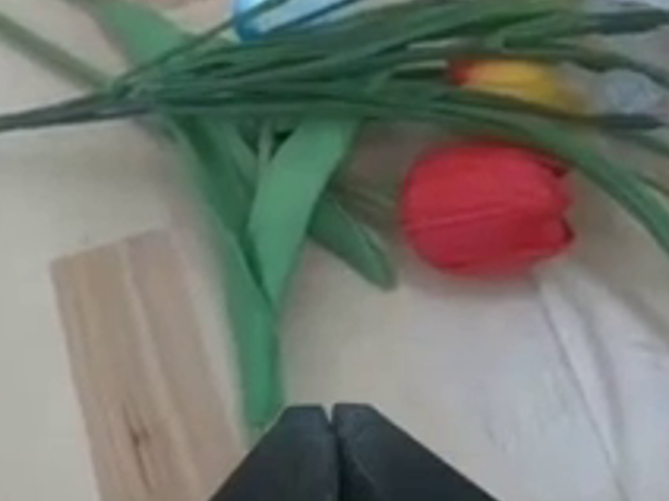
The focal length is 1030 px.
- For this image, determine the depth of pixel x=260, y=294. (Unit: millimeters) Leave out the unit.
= 273
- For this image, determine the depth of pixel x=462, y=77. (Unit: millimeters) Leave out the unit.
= 285
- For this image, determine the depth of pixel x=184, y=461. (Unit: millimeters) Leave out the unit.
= 280
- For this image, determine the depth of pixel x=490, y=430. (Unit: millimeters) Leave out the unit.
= 283
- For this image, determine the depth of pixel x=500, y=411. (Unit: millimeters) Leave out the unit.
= 285
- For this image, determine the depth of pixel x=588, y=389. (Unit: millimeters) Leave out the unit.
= 287
